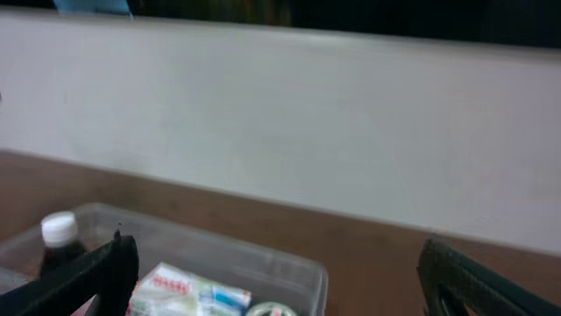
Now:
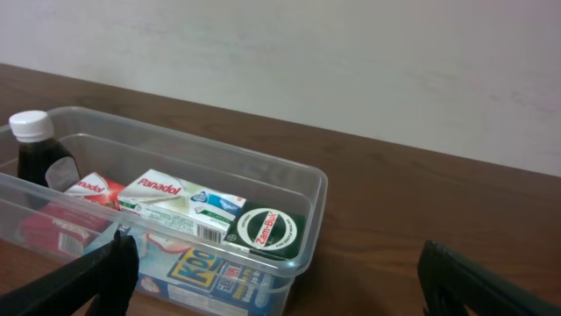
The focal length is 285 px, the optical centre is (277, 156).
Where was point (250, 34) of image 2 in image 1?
[254, 127]
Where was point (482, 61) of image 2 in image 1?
[464, 146]
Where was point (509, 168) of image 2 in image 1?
[512, 245]
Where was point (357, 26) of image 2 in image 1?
[348, 119]
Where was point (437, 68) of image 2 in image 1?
[425, 152]
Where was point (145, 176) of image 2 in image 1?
[157, 273]
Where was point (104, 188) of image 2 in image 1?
hidden
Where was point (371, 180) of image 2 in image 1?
[374, 264]
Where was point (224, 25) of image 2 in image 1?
[231, 120]
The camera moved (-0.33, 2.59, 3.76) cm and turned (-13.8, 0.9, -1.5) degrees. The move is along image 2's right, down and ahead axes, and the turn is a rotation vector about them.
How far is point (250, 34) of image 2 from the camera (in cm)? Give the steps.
Same point in image 1: (254, 127)
Lens distortion: small
Without the rotation = (254, 127) rotated by (13.8, -0.9, 1.5) degrees = (250, 54)
Parallax in y = 54 - 34 = 20 px
Pixels from centre = 54 - 156 = -102 px
Depth = (focal length × move down - pixels from centre × move ahead) / parallax = (285 × 2.59 - (-102) × 3.76) / 20 = (738.15 - (-383.52)) / 20 = 1121.67 / 20 = 56.1 cm
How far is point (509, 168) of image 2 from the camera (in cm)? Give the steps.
Same point in image 1: (512, 245)
Lens distortion: small
Without the rotation = (512, 245) rotated by (13.8, -0.9, 1.5) degrees = (493, 179)
Parallax in x = 493 - 509 = -16 px
Pixels from centre = 493 - 277 = 216 px
Depth = (focal length × move right - pixels from centre × move ahead) / parallax = (285 × (-0.33) - 216 × 3.76) / (-16) = (-94.05 - 812.16) / (-16) = -906.21 / (-16) = 56.6 cm
